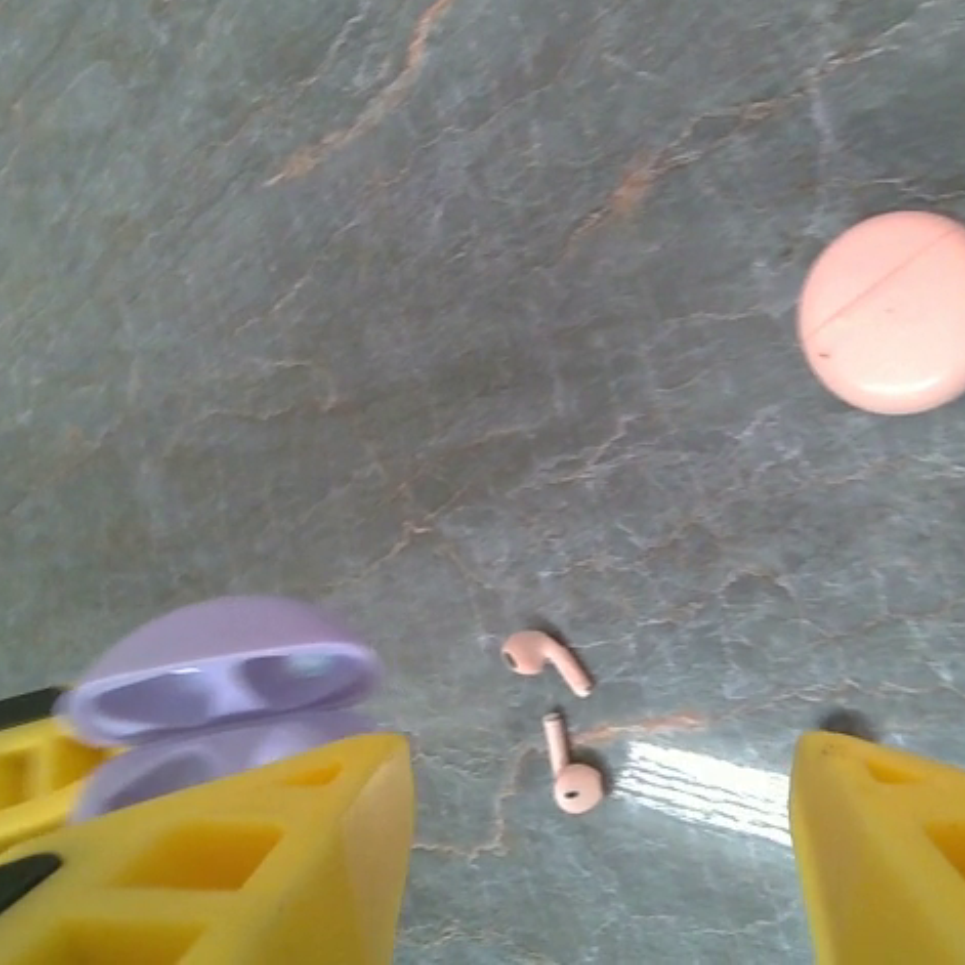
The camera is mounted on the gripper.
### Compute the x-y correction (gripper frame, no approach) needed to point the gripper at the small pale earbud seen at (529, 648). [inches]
left by 0.9 / down by 4.0

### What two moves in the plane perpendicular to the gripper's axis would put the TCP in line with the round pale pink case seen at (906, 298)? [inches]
right by 2.9 / up by 1.0

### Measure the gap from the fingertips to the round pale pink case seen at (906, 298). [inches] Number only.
5.6

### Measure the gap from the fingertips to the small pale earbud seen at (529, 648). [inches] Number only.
7.1

